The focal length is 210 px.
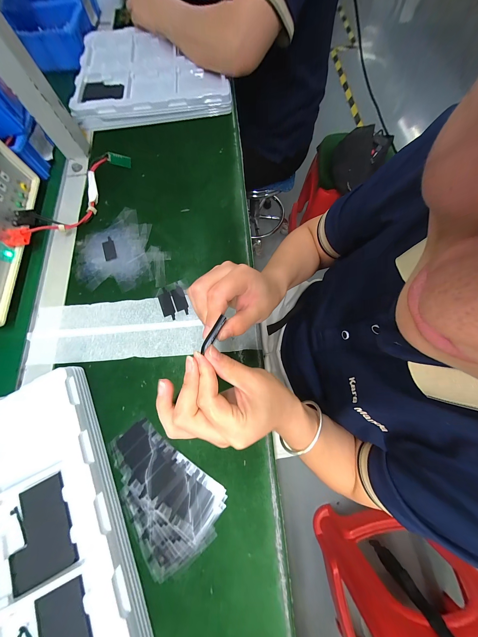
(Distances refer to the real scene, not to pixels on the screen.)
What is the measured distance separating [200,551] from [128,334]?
10.78 inches

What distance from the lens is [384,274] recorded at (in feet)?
0.730

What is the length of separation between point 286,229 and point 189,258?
0.948 meters

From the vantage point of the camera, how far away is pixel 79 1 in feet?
1.482

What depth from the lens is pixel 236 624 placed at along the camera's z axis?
21.2 cm

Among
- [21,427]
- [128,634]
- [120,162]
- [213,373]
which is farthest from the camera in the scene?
[120,162]

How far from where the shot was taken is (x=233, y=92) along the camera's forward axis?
17.29 inches

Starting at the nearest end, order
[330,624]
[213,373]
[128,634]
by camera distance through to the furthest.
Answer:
1. [213,373]
2. [128,634]
3. [330,624]

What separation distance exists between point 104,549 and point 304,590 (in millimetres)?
1075

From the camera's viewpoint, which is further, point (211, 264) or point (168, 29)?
point (168, 29)

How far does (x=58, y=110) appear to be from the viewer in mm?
343

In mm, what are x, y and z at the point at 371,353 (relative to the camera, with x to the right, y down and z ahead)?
(147, 39, 232)

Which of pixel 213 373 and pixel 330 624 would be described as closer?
pixel 213 373

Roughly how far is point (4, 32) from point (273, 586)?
736mm

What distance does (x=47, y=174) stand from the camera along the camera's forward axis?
0.396 meters

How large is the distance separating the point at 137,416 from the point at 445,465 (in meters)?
0.319

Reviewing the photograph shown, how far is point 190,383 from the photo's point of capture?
0.526 feet

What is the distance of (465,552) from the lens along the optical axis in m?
0.178

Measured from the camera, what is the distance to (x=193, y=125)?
0.438 meters

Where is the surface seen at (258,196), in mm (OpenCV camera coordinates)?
(76, -476, 818)

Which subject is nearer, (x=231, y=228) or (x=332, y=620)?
(x=231, y=228)

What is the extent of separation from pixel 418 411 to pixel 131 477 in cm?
31.5

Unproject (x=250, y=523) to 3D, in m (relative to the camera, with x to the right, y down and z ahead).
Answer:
(0.013, 0.231, 0.236)
